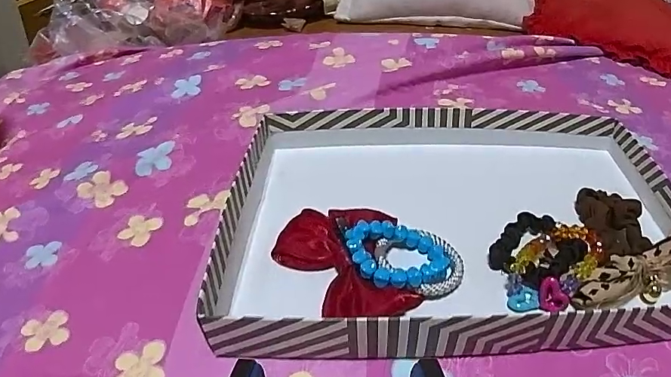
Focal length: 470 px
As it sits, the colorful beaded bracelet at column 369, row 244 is 0.029 meters tall.
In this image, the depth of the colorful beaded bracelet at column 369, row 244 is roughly 0.283 meters.
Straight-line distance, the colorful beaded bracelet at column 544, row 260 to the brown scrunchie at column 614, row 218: 0.074 meters.
